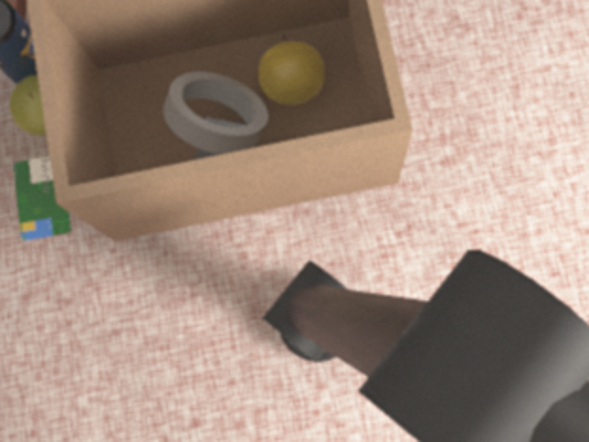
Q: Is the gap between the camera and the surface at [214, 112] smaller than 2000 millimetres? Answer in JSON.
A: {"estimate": true}
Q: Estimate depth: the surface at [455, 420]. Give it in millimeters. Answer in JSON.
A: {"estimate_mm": 318}
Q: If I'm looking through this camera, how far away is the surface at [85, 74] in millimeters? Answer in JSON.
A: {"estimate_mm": 997}
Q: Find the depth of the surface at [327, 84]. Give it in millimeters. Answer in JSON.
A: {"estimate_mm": 1059}
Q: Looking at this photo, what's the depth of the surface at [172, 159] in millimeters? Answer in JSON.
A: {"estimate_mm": 1054}
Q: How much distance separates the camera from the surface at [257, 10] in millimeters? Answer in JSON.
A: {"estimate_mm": 1000}
